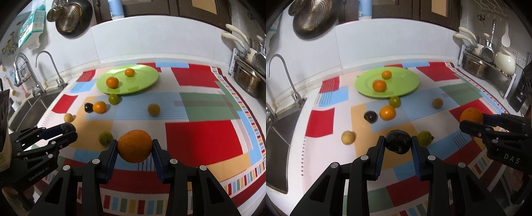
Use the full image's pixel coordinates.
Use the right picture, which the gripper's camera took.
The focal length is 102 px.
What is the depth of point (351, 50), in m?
0.333
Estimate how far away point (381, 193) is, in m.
0.118
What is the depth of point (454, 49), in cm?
49.2
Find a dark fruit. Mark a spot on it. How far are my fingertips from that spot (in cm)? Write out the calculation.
Where the fingertips would meet: pixel (397, 139), depth ≈ 13.1 cm
Dark fruit: pixel (398, 143), depth ≈ 10.1 cm
Ahead = object depth - fingertip depth = 10.1 - 13.1 = -3.0 cm
Right of the fingertips ≈ 0.1 cm
Down from the fingertips ≈ -0.3 cm
Distance = sqrt(ahead^2 + right^2 + down^2) = sqrt((-3.0)^2 + 0.1^2 + (-0.3)^2) = 3.0 cm
